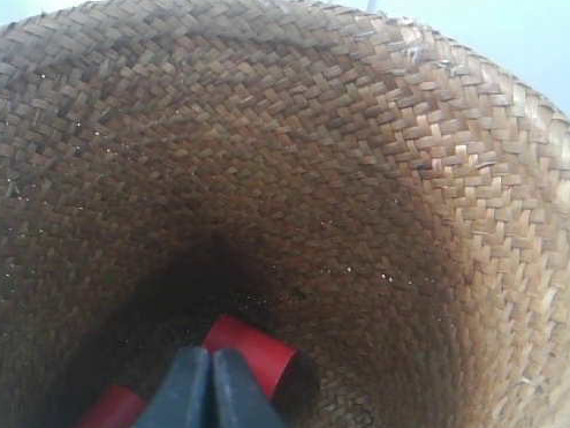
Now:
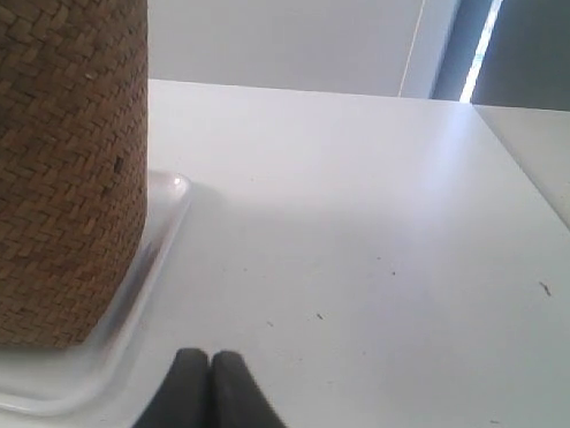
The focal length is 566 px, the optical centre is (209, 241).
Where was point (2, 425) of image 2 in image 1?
out of view
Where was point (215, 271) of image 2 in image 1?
out of view
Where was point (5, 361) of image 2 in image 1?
out of view
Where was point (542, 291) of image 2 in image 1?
out of view
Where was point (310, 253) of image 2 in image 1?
out of view
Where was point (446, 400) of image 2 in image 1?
out of view
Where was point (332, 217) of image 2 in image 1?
out of view
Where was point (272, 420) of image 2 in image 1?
on the gripper
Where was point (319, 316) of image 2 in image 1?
out of view
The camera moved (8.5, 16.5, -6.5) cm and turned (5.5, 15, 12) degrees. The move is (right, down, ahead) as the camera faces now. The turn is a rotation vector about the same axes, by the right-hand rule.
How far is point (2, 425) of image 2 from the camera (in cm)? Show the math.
Match in image 1: out of view, so can't triangulate
Estimated depth ≈ 29.1 cm
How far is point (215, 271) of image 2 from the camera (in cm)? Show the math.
Match in image 1: out of view, so can't triangulate
Estimated depth ≈ 40.2 cm
